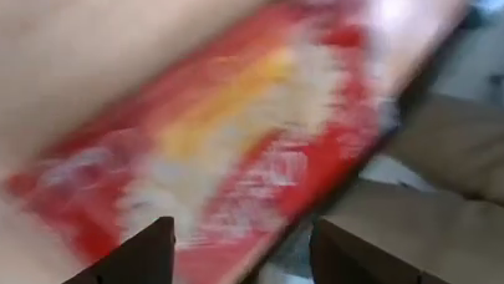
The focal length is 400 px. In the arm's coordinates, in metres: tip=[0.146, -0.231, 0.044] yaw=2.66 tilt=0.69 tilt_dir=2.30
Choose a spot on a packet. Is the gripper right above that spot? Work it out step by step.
Packet: pixel (212, 173)
Spot straight below the gripper: (137, 152)
Error right in the image ~ 0.033 m
Error up in the image ~ -0.022 m
Image right, in the arm's axes = (cos(yaw), sin(yaw)) = (cos(2.66), sin(2.66)) = (-0.886, 0.463)
Image up, in the arm's axes = (-sin(yaw), cos(yaw)) = (-0.463, -0.886)
Move = error right * image right + error up * image up = 0.033 * (-0.886, 0.463) + (-0.022) * (-0.463, -0.886) = (-0.019, 0.035) m
Target = tip + move = (0.146, -0.231) + (-0.019, 0.035) = (0.127, -0.196) m
Length of the move = sqrt((-0.019)**2 + 0.035**2) = 0.040 m
Lined up (within 0.02 m)? 0.040 >= 0.02, so no
